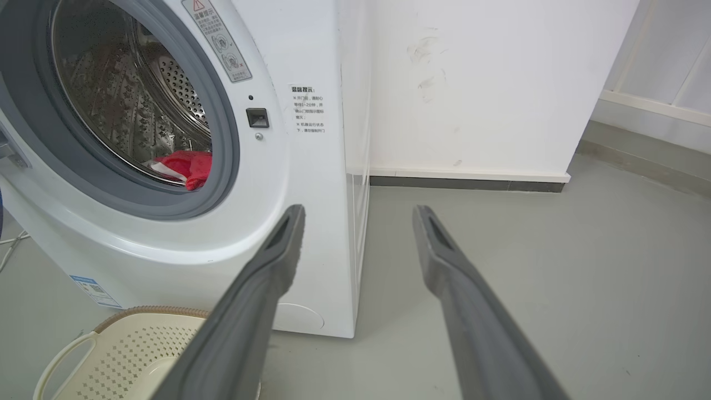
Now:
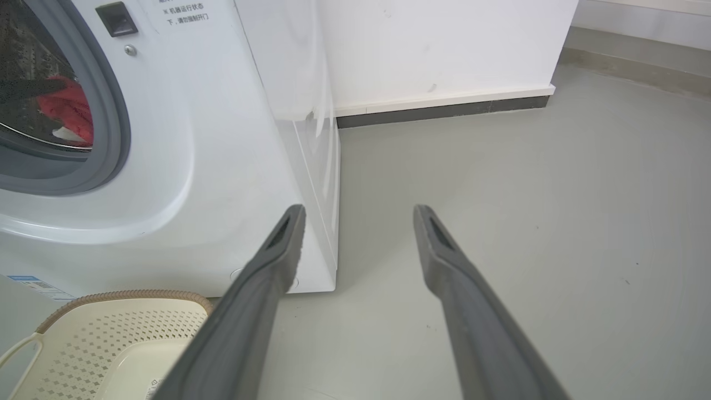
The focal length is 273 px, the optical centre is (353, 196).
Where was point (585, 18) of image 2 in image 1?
[604, 115]
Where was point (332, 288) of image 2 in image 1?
[351, 335]
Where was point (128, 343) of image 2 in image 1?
[159, 356]
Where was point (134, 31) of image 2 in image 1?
[267, 126]
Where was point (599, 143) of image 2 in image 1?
[610, 233]
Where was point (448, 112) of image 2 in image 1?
[470, 185]
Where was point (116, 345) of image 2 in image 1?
[149, 356]
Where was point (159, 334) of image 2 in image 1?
hidden
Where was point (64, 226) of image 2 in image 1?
[144, 243]
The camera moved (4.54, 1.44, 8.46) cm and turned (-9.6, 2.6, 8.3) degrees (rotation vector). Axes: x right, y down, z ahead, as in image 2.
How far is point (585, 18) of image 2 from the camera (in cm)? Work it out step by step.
In image 1: (604, 115)
Lens distortion: too large to triangulate
Depth by eye ≈ 107.7 cm
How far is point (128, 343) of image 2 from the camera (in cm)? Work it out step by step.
In image 1: (159, 356)
Lens distortion: too large to triangulate
Depth by eye ≈ 48.7 cm
